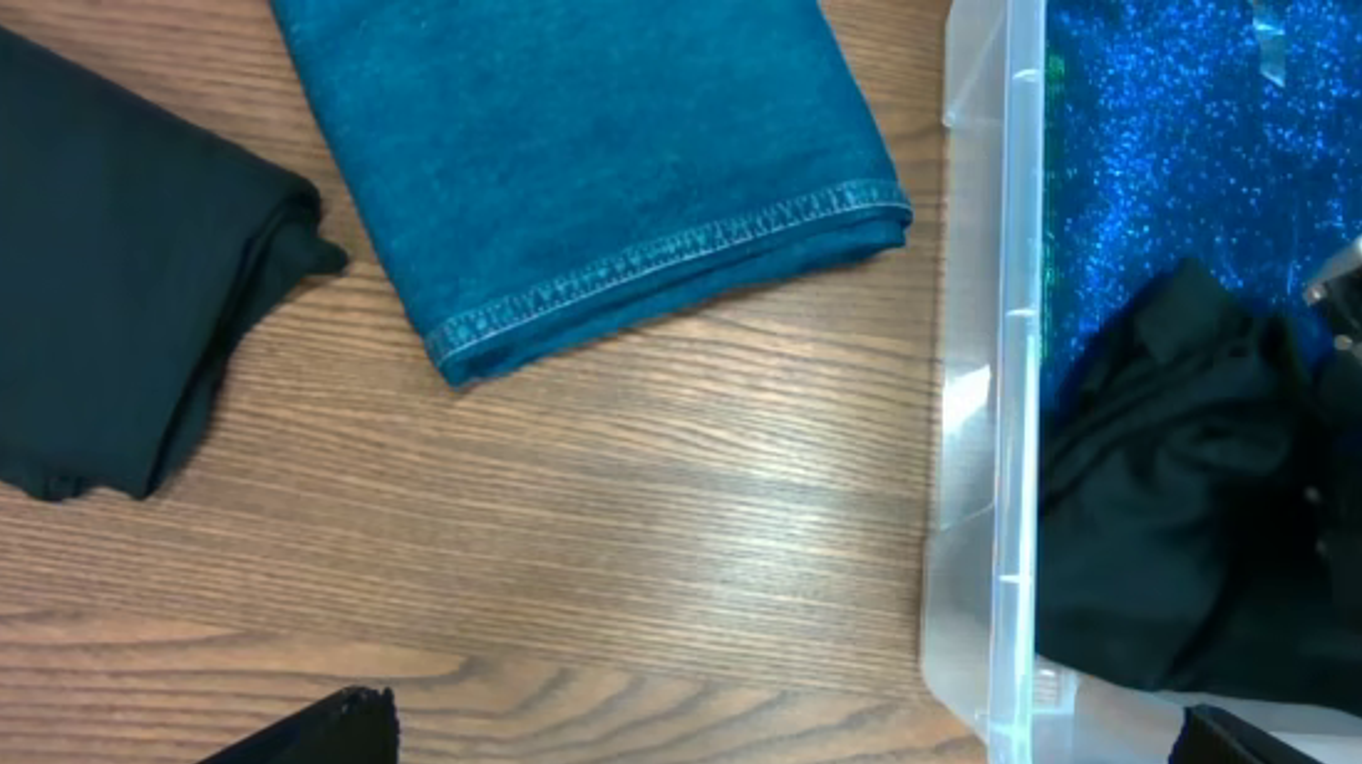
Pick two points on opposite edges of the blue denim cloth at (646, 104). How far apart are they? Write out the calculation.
Real size ≈ 20.8 cm
Endpoints: (356, 197), (835, 44)
Apparent size = √((835 - 356)² + (197 - 44)²) = 503 px
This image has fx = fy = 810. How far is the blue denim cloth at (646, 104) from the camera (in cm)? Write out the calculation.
Distance = focal length · real size / apparent size = 810 · 20.8 / 503 = 33.5 cm
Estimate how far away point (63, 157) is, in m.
0.302
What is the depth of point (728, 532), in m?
0.357
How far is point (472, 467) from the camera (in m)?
0.347
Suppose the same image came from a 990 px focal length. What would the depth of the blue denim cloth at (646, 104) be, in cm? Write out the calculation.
Distance = focal length · real size / apparent size = 990 · 20.8 / 503 = 40.9 cm
